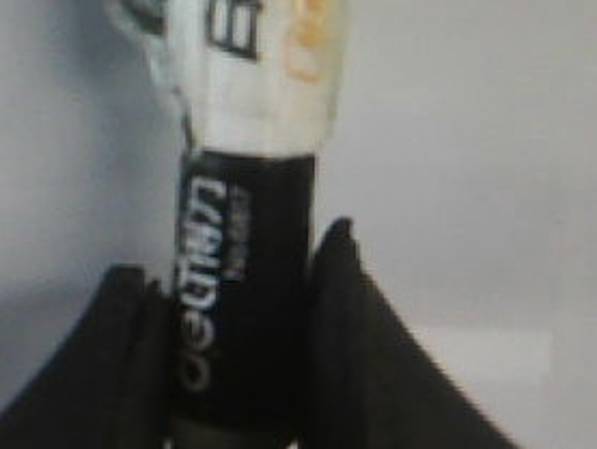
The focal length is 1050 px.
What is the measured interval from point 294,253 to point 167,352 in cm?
1.7

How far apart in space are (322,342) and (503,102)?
0.064 m

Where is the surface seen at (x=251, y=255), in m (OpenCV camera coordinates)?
(-0.005, 0.003, 0.105)

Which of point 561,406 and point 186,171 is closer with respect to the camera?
point 186,171

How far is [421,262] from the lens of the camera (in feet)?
0.532

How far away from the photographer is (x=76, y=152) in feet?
0.490

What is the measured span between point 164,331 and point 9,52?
5.3 centimetres

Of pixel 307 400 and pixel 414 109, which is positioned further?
pixel 414 109

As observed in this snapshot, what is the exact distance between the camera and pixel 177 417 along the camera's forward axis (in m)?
0.109

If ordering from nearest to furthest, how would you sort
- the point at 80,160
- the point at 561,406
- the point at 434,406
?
the point at 434,406 → the point at 80,160 → the point at 561,406

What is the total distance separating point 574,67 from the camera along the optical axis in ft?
0.499

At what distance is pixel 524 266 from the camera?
165 mm

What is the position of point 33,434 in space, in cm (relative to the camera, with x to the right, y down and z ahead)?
(-2.1, 1.6, 8.4)

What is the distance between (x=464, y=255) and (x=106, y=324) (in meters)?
0.072

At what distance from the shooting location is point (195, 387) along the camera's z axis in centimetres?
10.7

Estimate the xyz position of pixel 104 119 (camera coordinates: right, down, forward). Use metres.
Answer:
(-0.028, -0.015, 0.148)

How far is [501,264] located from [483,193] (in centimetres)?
1.2

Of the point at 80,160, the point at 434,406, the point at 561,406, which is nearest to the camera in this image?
the point at 434,406

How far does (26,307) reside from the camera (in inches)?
6.25

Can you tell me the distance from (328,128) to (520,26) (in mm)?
52

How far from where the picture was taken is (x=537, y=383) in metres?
0.174

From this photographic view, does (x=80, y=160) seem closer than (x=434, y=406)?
No

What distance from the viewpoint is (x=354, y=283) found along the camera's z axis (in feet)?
0.352
